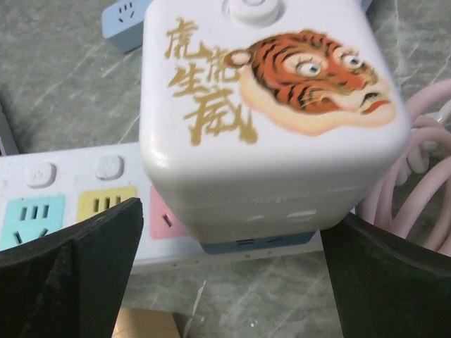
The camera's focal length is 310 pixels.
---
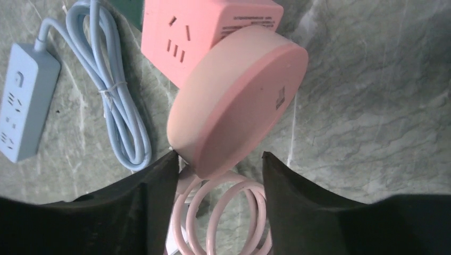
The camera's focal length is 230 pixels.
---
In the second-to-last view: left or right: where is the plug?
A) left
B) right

A

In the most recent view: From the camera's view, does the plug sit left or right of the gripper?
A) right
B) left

B

